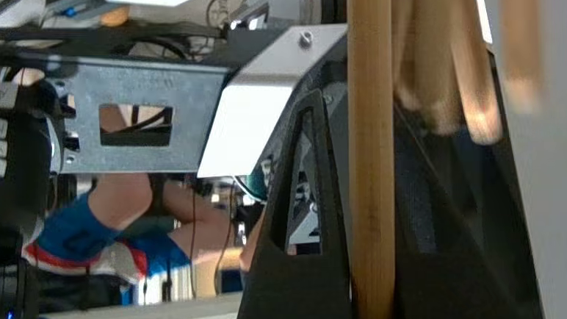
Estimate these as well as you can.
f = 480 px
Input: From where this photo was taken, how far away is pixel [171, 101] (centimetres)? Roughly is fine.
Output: About 34 centimetres.
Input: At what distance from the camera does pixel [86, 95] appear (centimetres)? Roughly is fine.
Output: Estimated at 32 centimetres.
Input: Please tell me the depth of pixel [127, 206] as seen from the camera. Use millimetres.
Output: It's 1266 millimetres away.
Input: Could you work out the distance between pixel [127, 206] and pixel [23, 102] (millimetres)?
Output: Looks like 1005 millimetres.
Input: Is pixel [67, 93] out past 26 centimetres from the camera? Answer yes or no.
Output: Yes.
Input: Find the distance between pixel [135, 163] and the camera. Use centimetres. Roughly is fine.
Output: Depth: 40 centimetres.
